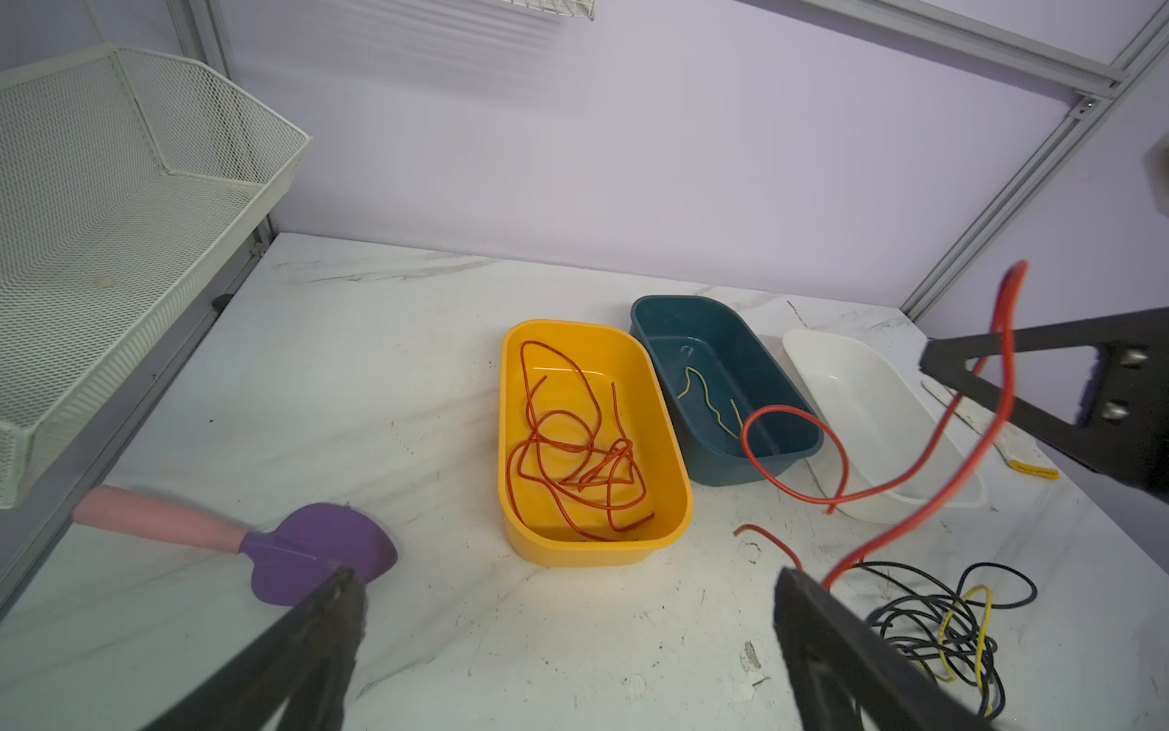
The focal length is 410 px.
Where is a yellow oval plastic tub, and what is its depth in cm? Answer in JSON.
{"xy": [610, 356], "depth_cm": 49.3}
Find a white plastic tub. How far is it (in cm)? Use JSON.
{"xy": [870, 407], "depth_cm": 56.5}
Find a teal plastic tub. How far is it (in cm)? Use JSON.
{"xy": [691, 333], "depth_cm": 59.1}
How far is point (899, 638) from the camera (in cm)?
36.5
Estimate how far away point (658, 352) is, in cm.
56.8
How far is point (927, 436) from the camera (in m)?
0.494
